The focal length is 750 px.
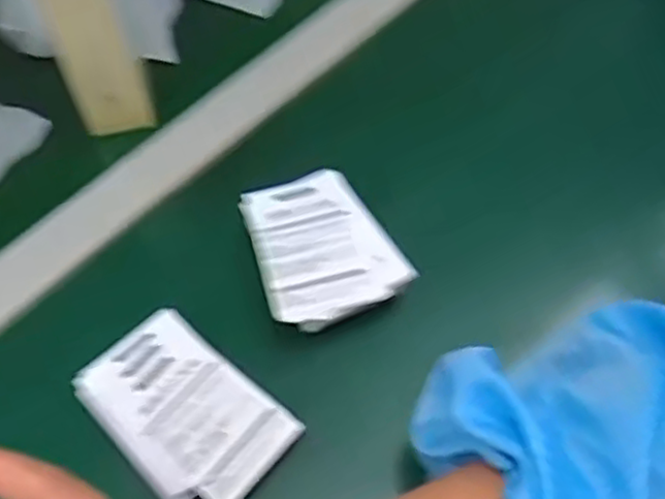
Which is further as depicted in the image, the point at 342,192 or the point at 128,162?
the point at 128,162

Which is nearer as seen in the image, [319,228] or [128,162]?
[319,228]

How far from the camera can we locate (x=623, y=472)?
27.8cm

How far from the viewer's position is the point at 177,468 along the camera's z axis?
0.364 m

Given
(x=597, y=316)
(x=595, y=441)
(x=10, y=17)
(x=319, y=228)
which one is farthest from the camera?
(x=10, y=17)

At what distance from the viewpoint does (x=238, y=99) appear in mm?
554

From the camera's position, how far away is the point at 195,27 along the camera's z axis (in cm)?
56.4

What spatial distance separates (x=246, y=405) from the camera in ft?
1.239

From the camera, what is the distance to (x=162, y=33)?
21.21 inches

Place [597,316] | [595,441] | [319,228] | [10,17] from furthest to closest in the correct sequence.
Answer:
[10,17] > [319,228] > [597,316] > [595,441]

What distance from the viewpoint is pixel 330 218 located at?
426 millimetres

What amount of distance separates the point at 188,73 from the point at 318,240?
209mm

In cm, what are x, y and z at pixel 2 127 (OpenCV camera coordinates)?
(-22.2, -8.2, 49.8)

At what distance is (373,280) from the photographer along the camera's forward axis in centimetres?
40.6

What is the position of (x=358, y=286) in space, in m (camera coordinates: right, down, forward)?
(0.014, 0.020, 0.405)

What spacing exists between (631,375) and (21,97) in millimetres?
437

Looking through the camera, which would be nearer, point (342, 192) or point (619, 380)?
point (619, 380)

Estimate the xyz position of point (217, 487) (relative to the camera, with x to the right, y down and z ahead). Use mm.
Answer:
(-56, 115, 360)

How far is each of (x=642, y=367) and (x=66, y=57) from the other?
37.5 cm

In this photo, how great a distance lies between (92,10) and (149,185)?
0.127m

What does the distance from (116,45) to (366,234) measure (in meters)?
0.206

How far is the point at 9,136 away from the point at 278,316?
24.1cm

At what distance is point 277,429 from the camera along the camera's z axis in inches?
14.72
